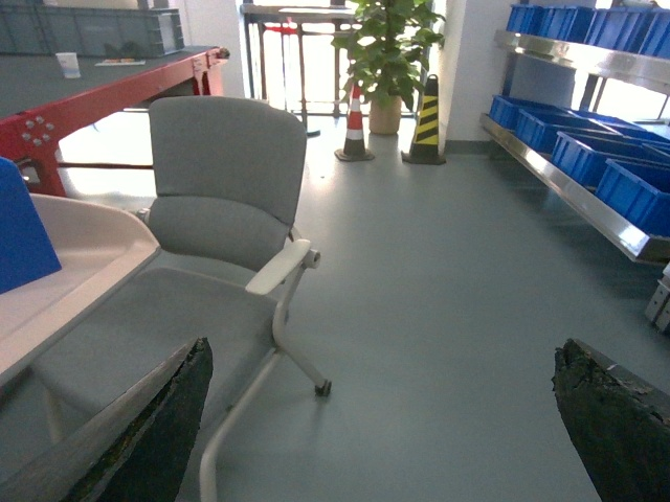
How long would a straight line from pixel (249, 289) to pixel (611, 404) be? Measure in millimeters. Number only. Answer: 727
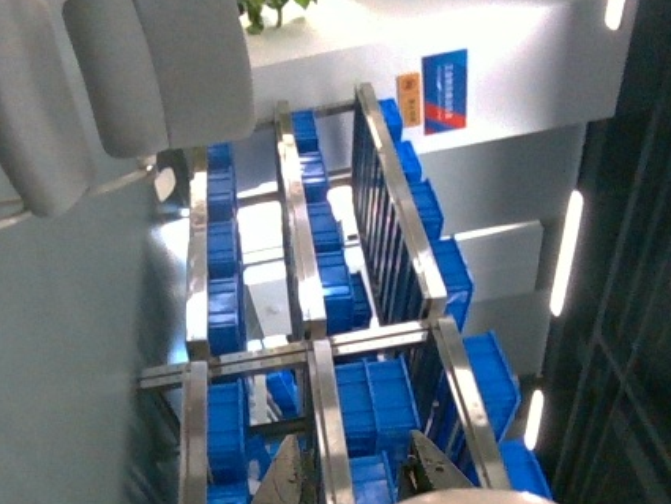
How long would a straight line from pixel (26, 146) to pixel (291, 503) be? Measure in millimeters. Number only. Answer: 1267
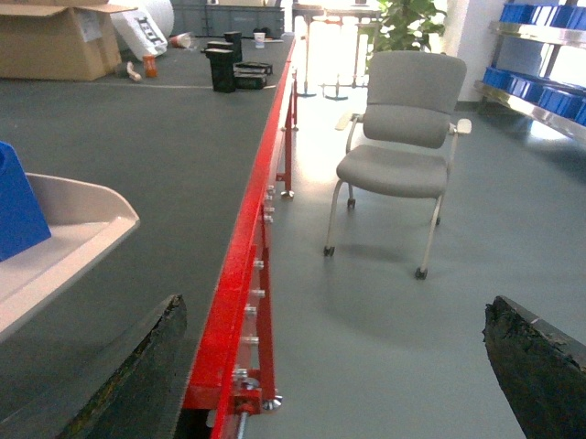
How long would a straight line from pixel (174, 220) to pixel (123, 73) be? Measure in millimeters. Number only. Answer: 1193
